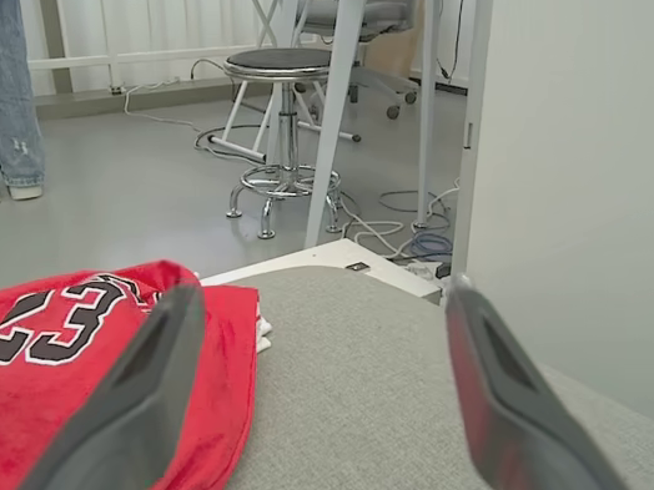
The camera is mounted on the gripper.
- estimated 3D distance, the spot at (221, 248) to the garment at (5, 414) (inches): 47
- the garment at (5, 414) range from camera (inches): 14
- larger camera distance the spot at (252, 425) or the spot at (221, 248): spot at (221, 248)
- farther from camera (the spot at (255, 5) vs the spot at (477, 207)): spot at (255, 5)
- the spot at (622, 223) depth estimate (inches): 25
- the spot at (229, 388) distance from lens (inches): 15
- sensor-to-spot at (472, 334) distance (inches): 4
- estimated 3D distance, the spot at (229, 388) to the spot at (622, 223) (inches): 18
